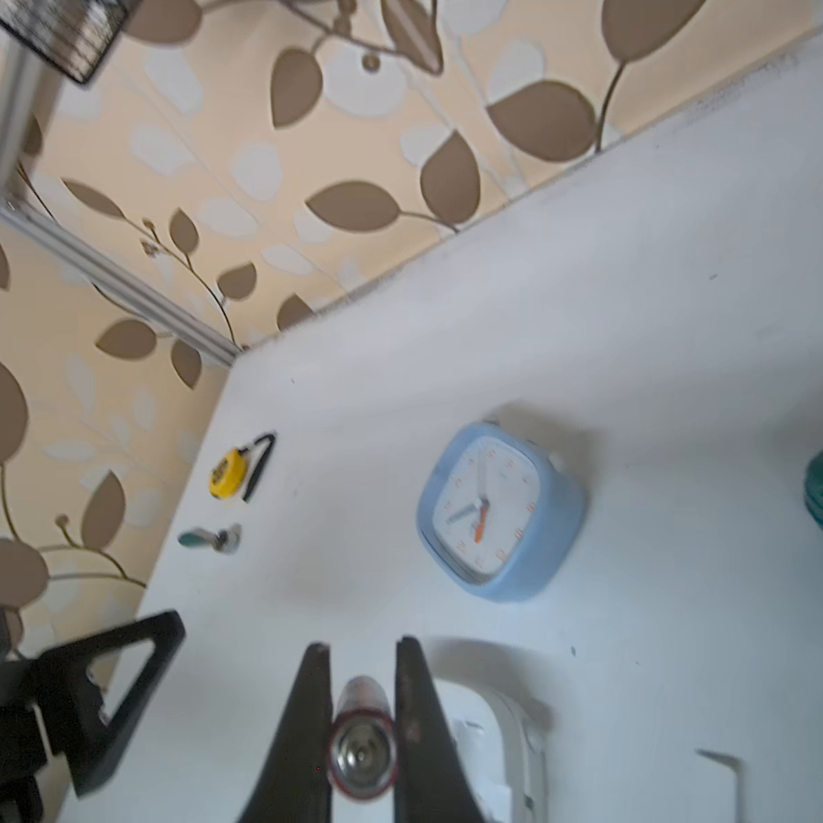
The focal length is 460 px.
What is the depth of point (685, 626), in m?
0.222
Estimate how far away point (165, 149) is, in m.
0.535
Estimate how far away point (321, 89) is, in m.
0.437
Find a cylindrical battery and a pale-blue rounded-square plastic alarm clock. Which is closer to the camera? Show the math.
Cylindrical battery: pixel (364, 745), depth ≈ 7.8 cm
Pale-blue rounded-square plastic alarm clock: pixel (502, 506), depth ≈ 28.3 cm
Comparison: 7.8 < 28.3
Closer: cylindrical battery
